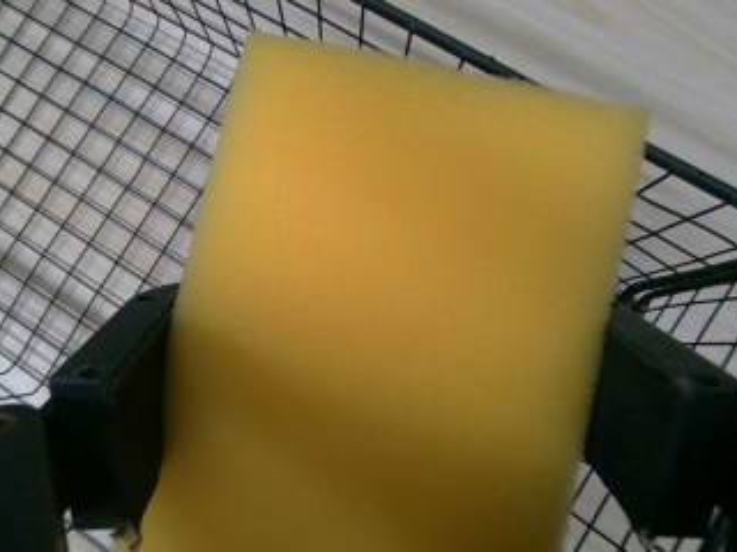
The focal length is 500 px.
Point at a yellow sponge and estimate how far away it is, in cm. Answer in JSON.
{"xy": [394, 304], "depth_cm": 7.7}
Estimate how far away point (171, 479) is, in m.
0.082
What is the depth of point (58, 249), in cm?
19.1
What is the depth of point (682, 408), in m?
0.064
